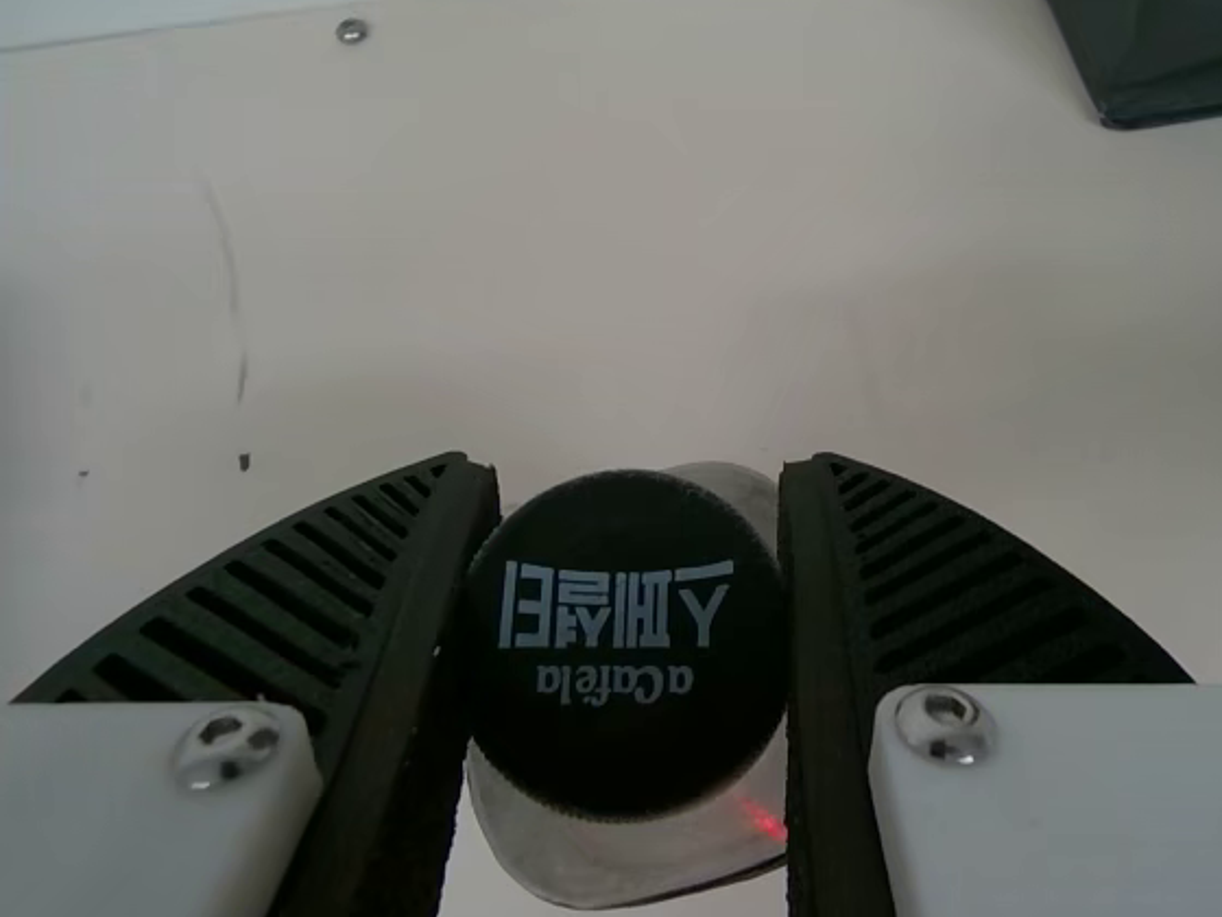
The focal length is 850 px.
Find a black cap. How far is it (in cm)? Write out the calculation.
Position in the image: (623, 599)
Edge pixels: (626, 472), (626, 817)
Apparent size = 817 - 472 = 345 px
True size ≈ 3.8 cm
Distance from the camera = focal length × true size / apparent size = 850 × 3.8 / 345 = 9.4 cm
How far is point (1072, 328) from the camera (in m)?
0.320
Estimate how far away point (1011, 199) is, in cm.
34.4
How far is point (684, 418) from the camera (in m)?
0.309
